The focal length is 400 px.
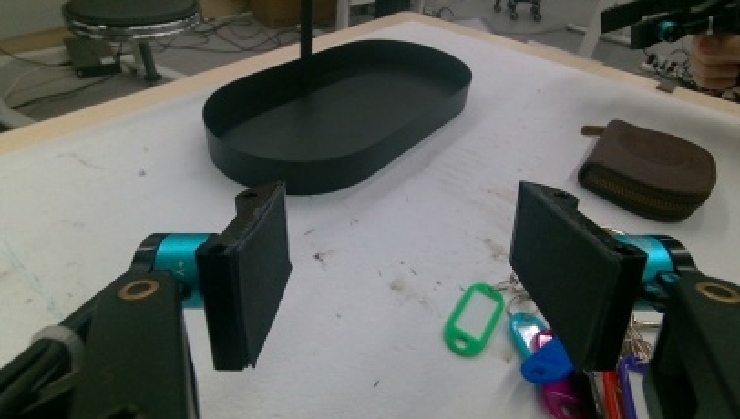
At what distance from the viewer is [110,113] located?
0.35 m

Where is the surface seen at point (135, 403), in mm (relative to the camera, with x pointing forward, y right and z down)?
(46, -27, 23)

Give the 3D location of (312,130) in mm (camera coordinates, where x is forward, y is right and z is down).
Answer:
(357, -52, -72)

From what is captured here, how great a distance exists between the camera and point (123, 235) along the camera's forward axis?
243mm

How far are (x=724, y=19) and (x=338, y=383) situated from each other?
442 mm

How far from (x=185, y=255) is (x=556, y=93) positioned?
0.49 metres

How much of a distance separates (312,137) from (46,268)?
0.682 ft

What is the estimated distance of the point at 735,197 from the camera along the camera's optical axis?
1.095ft

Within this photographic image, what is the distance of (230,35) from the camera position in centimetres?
228.7

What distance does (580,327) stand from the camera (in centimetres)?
8.2

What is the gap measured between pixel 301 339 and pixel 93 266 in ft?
0.42

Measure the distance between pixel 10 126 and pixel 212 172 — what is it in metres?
1.51

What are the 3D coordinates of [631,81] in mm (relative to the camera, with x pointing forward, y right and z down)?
(539, 358, -176)

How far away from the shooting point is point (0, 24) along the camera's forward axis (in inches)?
50.55

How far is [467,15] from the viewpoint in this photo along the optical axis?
3027mm

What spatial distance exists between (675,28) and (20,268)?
21.48 inches

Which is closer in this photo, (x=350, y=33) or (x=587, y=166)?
(x=587, y=166)

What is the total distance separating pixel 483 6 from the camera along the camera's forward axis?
3279 mm

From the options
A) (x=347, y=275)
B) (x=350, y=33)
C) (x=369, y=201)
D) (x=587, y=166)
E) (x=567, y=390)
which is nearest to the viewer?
(x=567, y=390)

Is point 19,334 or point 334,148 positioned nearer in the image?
point 19,334

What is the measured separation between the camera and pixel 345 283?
0.23 metres

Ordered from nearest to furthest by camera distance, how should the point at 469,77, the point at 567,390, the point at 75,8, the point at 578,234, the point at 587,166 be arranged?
the point at 578,234, the point at 567,390, the point at 587,166, the point at 469,77, the point at 75,8

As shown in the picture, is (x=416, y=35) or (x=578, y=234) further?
(x=416, y=35)
